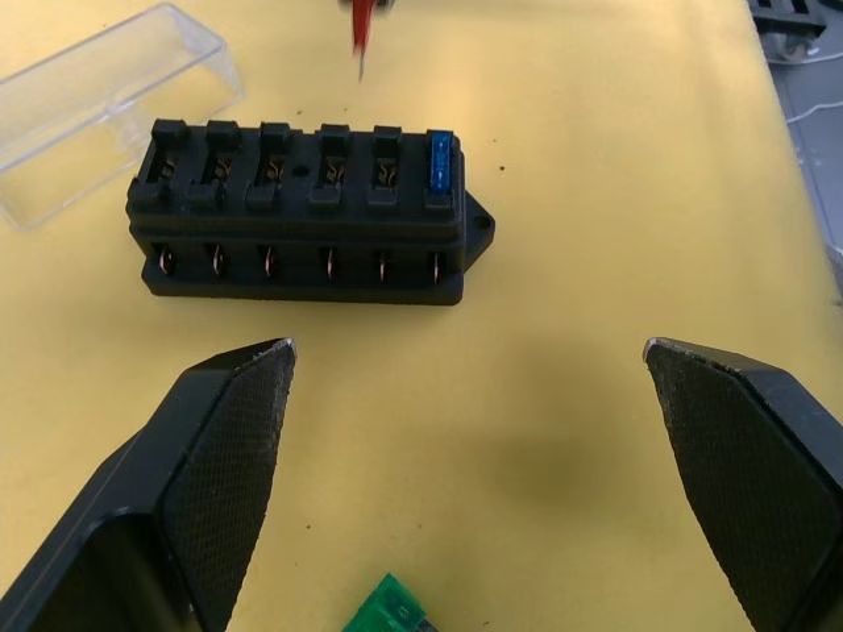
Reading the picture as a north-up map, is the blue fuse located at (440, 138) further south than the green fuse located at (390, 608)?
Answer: no
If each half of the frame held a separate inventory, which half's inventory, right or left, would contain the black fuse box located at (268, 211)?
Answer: left
